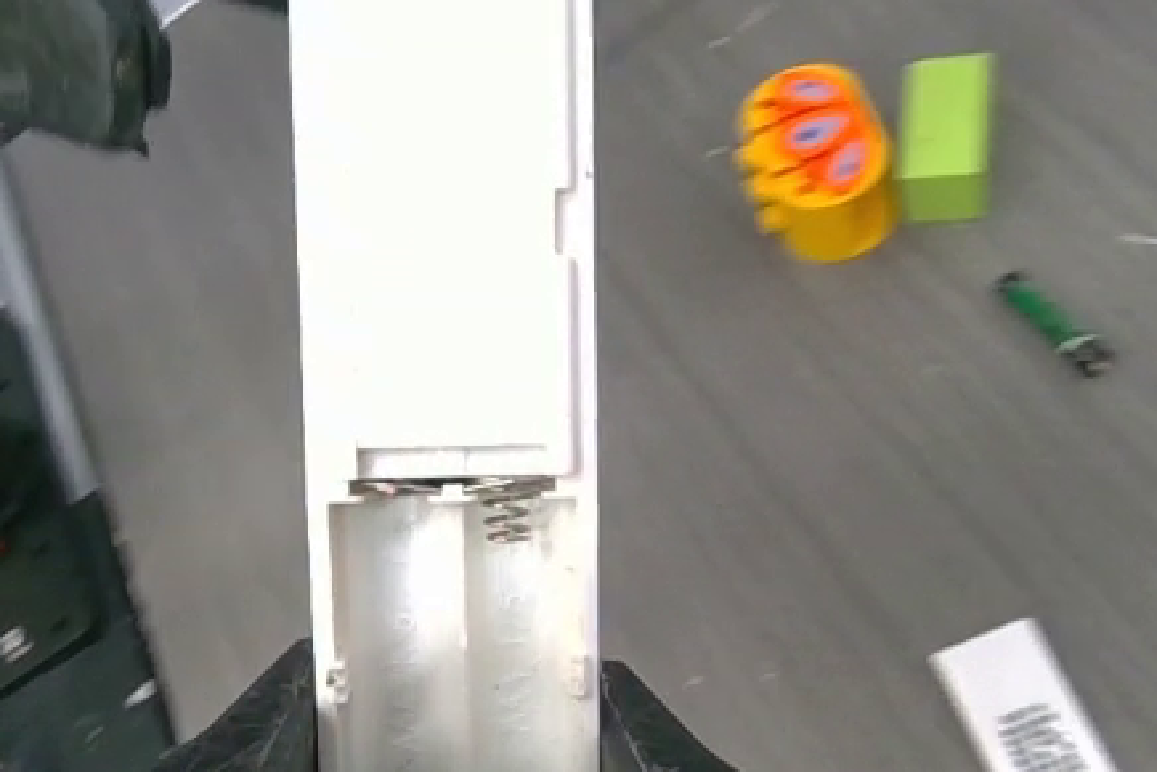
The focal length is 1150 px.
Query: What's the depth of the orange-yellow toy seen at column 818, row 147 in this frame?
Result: 0.383 m
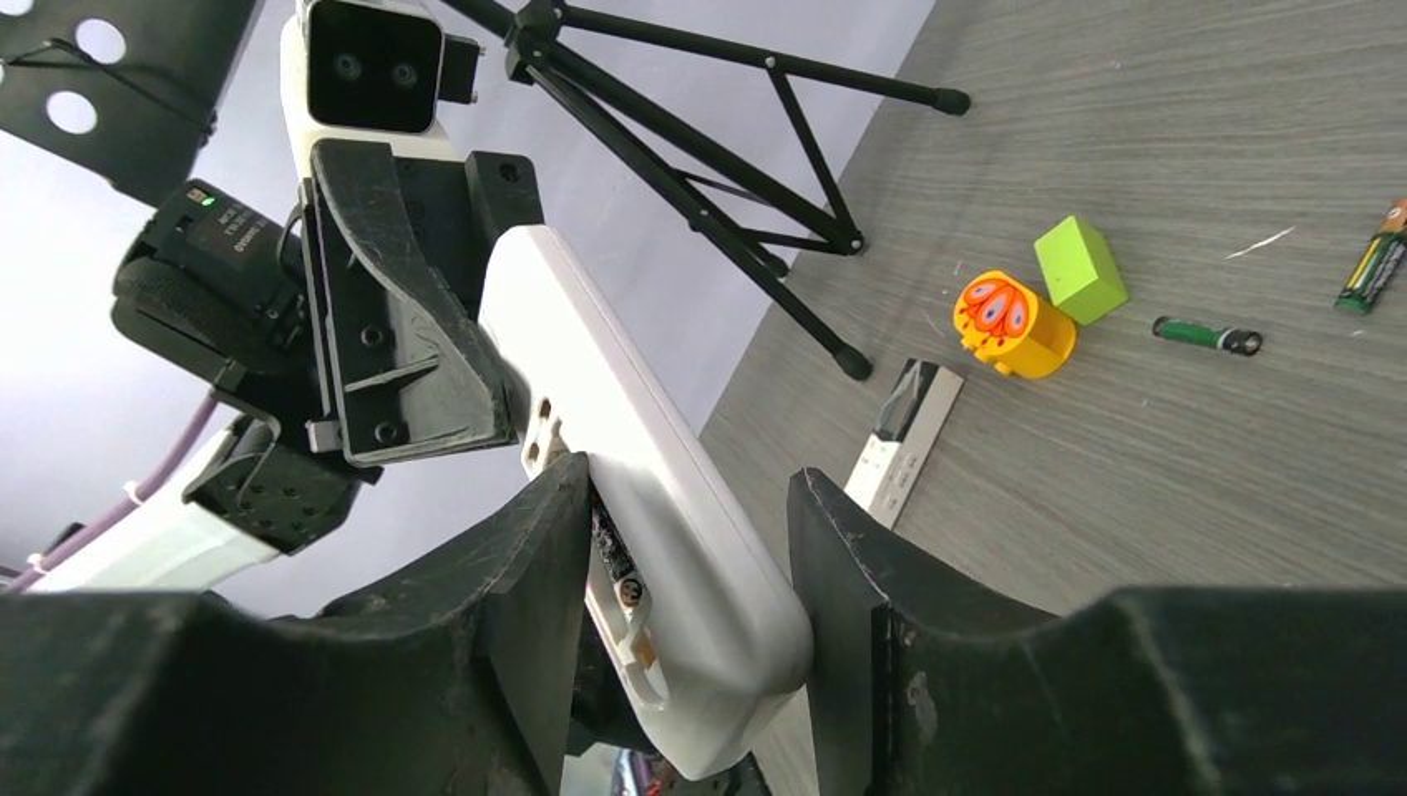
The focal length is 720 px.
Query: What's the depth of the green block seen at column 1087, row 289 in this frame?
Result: 0.346 m
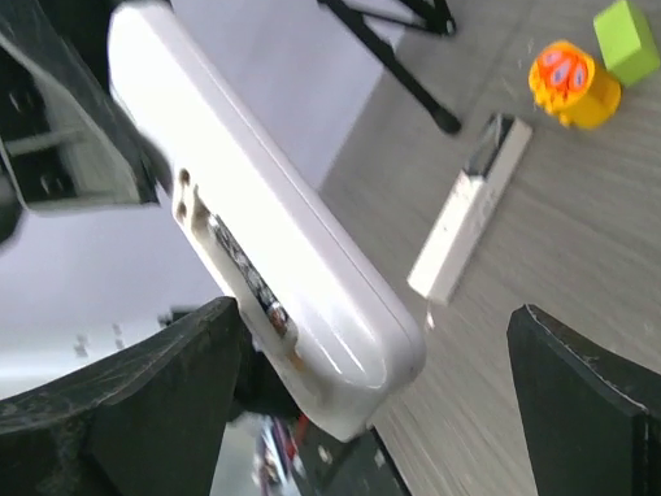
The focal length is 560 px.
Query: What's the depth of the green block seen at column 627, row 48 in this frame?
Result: 0.352 m
